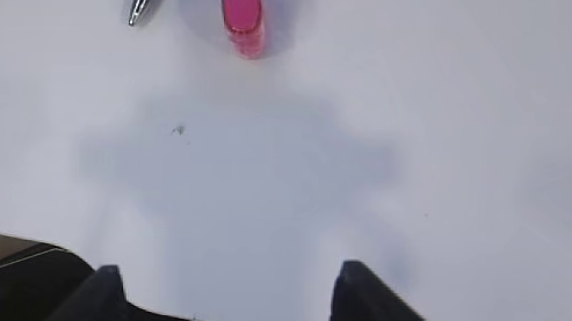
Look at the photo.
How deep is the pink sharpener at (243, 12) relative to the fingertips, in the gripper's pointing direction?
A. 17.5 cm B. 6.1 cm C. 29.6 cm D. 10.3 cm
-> A
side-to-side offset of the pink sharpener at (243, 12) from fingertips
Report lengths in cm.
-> 1.2 cm to the right
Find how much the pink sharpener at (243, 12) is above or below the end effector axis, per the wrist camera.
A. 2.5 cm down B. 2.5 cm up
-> B
